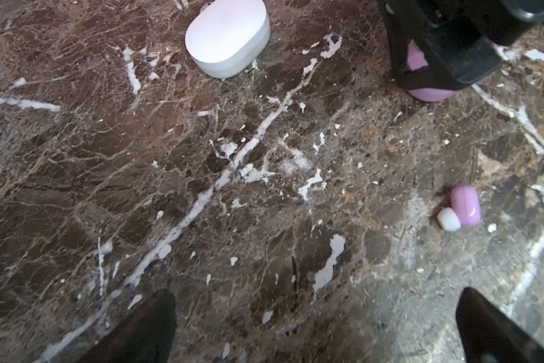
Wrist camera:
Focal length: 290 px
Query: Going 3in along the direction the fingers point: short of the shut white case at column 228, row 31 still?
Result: Yes.
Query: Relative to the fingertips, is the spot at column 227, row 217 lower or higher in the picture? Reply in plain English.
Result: In the picture, the spot at column 227, row 217 appears higher than the fingertips.
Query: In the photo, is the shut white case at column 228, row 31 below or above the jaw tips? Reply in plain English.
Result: The shut white case at column 228, row 31 appears above the jaw tips in the photo.
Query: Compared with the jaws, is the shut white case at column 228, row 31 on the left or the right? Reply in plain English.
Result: To grasp the shut white case at column 228, row 31, the jaws have to slide left.
